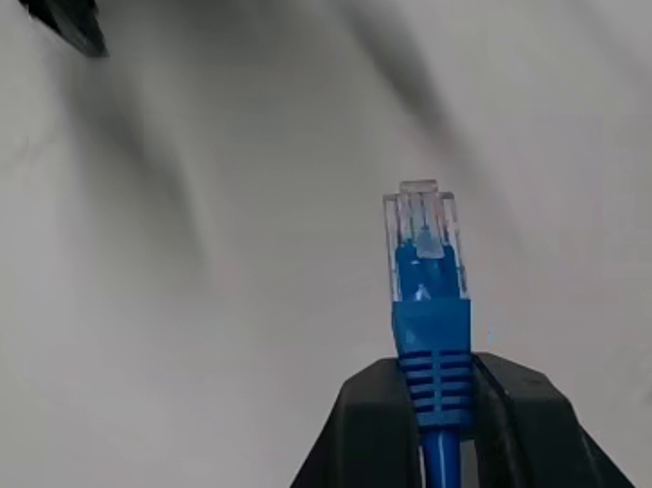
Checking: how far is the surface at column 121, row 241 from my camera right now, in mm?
Around 164 mm.

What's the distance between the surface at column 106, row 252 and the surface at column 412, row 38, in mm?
Around 104 mm.

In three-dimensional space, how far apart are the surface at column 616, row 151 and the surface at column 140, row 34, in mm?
Around 132 mm.

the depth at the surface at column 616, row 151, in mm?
Around 184 mm.

